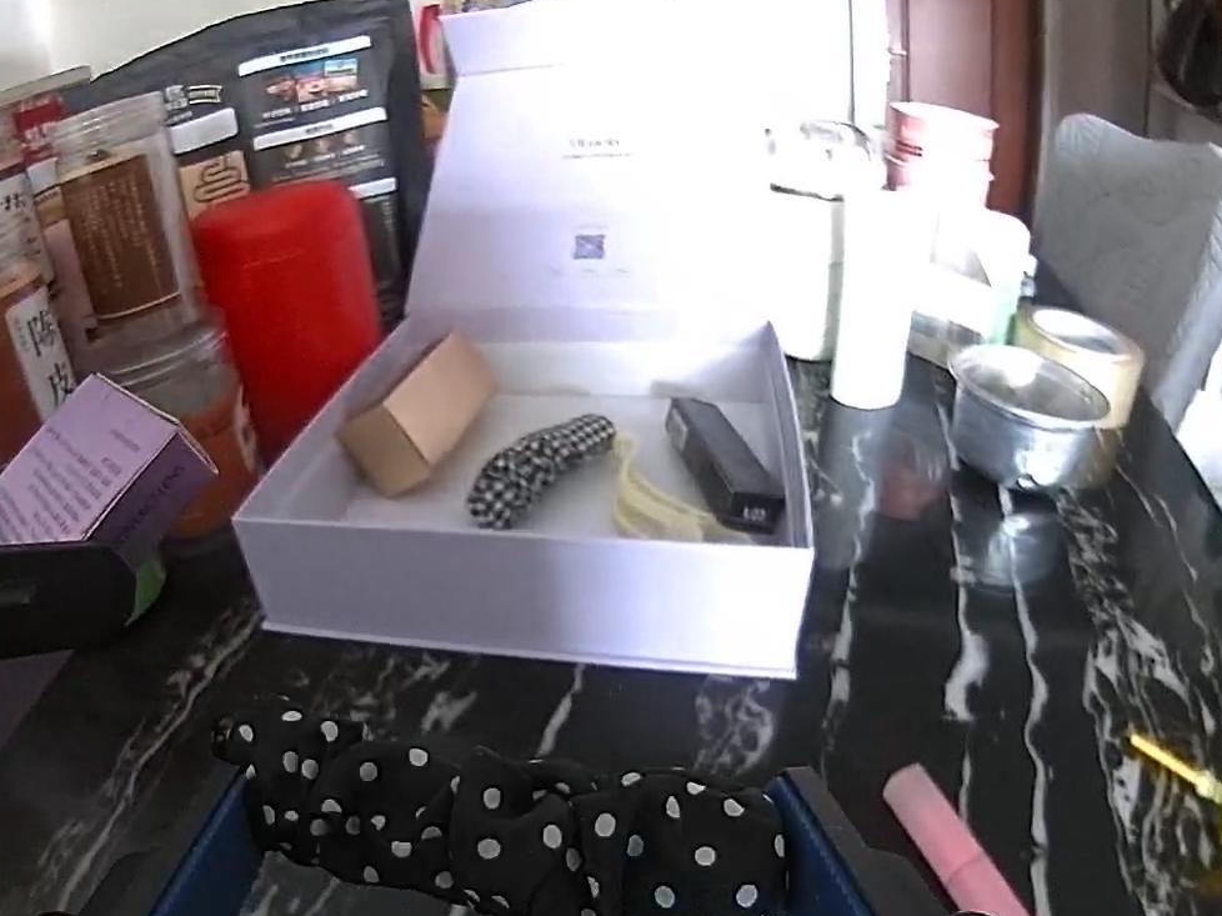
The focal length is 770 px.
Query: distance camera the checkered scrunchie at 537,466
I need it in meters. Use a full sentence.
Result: From where the picture was taken, the checkered scrunchie at 537,466 is about 0.357 m away.
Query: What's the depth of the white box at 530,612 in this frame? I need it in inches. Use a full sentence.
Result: Along the camera's viewing axis, the white box at 530,612 is 11.2 in out.
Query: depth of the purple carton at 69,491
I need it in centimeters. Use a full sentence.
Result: The purple carton at 69,491 sits 12.9 cm from the camera.
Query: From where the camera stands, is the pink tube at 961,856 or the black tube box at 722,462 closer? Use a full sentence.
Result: Comparing the pink tube at 961,856 with the black tube box at 722,462, the nearer to the camera is the pink tube.
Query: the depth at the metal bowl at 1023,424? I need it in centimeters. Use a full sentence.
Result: The metal bowl at 1023,424 has a depth from the camera of 31.8 cm.
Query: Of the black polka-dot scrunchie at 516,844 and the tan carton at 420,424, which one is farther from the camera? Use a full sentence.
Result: Seen from the camera, of the tan carton at 420,424 and the black polka-dot scrunchie at 516,844 the further one is the tan carton.
